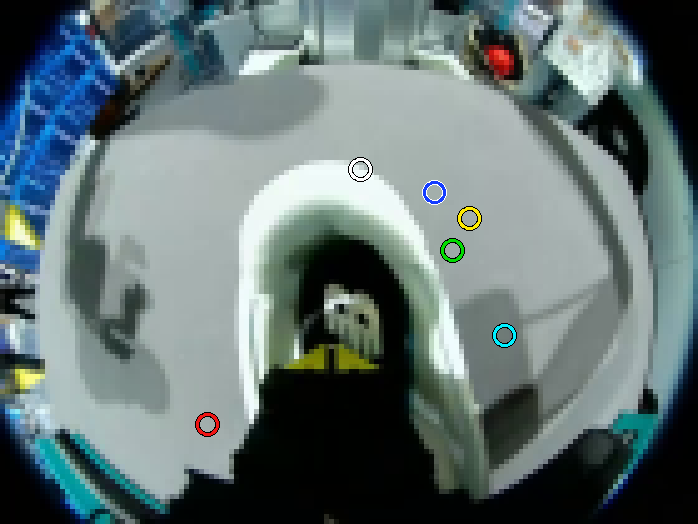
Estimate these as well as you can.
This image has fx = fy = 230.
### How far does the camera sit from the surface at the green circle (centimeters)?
16.8 cm

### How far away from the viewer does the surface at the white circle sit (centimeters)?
18.0 cm

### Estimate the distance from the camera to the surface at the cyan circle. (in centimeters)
15.1 cm

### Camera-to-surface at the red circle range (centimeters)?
13.8 cm

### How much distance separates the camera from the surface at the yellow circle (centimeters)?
17.4 cm

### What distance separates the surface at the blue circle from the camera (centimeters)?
18.0 cm

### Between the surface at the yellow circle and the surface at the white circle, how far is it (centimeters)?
10.2 cm

